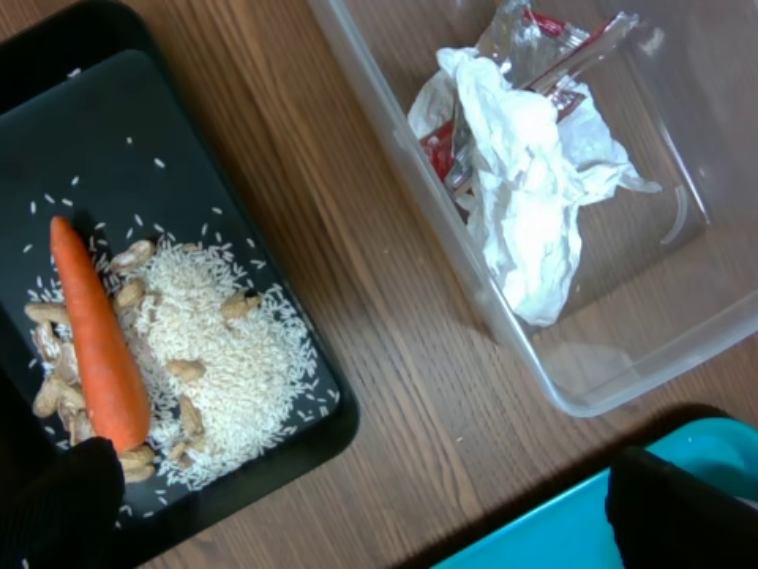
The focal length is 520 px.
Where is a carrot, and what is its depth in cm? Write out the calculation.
Pixel: (109, 376)
Edges: (74, 231), (129, 449)
Apparent span = sqrt((129 - 74)^2 + (449 - 231)^2) = 225 px
True span ≈ 12.6 cm
Depth = focal length * true span / apparent span = 520 * 12.6 / 225 = 29.1 cm
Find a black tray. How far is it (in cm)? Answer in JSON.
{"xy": [19, 124], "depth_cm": 29.2}
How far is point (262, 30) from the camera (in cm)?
30.1
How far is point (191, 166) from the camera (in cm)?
30.1
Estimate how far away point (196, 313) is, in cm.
30.0
